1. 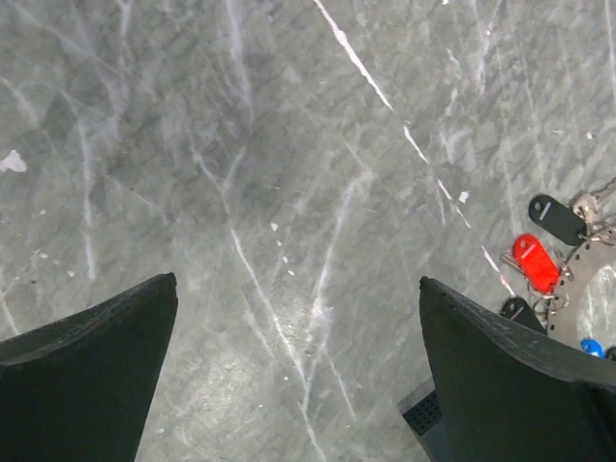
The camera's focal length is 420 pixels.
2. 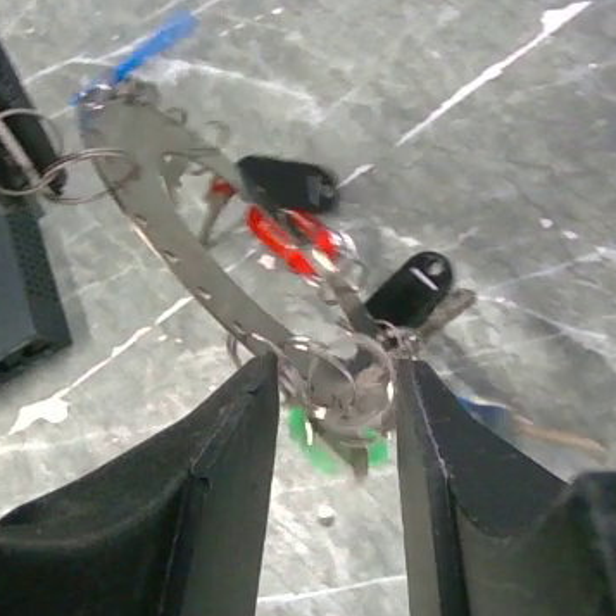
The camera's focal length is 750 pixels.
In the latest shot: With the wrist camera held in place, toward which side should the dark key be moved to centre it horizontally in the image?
left
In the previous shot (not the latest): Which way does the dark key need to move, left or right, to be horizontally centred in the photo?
left
